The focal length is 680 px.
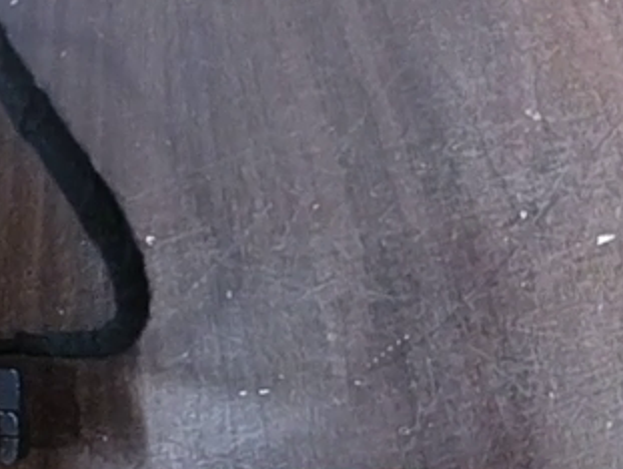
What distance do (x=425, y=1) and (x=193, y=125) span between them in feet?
0.264

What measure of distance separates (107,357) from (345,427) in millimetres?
74

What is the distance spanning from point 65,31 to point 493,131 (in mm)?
167

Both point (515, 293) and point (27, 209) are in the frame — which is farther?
point (27, 209)

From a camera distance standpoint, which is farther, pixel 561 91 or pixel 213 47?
pixel 213 47

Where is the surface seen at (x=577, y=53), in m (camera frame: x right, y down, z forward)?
(0.074, -0.050, 0.174)

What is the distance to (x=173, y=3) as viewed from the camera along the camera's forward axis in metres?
0.228

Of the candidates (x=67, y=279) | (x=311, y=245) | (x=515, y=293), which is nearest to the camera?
(x=515, y=293)

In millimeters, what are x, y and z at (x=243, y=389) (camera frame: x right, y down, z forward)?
(-18, 40, 174)

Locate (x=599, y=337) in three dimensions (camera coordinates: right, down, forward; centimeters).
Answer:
(6.8, 2.5, 15.0)

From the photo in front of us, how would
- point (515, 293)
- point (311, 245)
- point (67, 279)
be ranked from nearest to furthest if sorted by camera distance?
point (515, 293) < point (311, 245) < point (67, 279)

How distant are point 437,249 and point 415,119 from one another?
3.8 cm

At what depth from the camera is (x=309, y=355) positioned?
171 millimetres

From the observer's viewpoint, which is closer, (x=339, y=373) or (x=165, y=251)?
(x=339, y=373)

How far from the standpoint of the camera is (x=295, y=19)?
0.683 feet

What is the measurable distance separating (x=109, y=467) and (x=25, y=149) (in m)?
0.117

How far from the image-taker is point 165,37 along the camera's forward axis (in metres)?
0.224

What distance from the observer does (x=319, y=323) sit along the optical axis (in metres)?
0.173

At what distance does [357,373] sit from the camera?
0.166 metres

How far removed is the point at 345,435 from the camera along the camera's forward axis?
16.2 centimetres

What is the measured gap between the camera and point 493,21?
186mm

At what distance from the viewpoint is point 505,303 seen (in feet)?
0.524

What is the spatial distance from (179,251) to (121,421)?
0.051 metres
